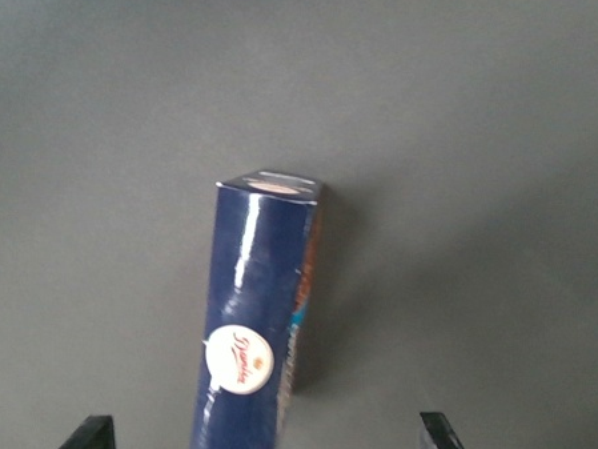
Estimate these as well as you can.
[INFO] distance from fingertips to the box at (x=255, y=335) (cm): 6.1
